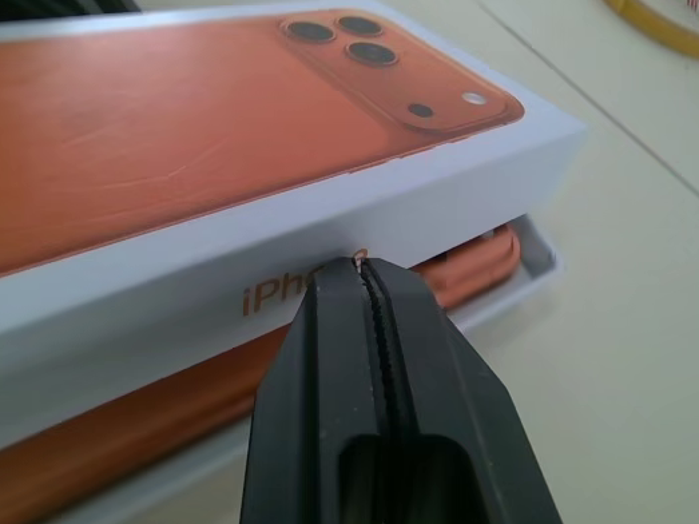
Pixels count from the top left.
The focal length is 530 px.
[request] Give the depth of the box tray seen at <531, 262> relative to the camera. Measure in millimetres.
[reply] 168 mm.
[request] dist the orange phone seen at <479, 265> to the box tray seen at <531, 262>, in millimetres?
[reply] 35 mm.
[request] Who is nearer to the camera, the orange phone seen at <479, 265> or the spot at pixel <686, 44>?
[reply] The orange phone seen at <479, 265>.
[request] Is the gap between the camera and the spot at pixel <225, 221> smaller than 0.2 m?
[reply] Yes.
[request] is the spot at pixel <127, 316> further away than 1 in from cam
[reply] Yes.
